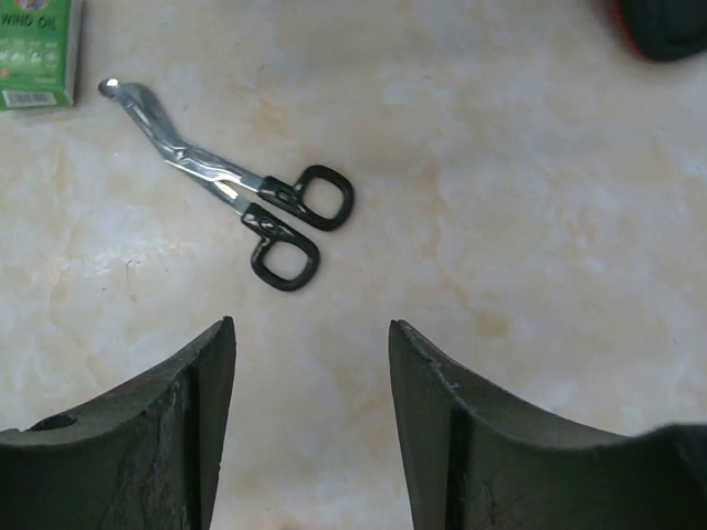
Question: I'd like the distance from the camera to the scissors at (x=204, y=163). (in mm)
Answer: ~246 millimetres

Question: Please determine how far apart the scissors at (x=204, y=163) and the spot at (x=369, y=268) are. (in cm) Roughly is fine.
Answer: ~10 centimetres

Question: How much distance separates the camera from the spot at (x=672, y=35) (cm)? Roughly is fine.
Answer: ~26 centimetres

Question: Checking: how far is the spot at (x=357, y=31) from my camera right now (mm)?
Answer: ~259 millimetres

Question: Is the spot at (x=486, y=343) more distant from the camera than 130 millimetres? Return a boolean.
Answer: True

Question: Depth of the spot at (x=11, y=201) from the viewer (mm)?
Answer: ~233 millimetres

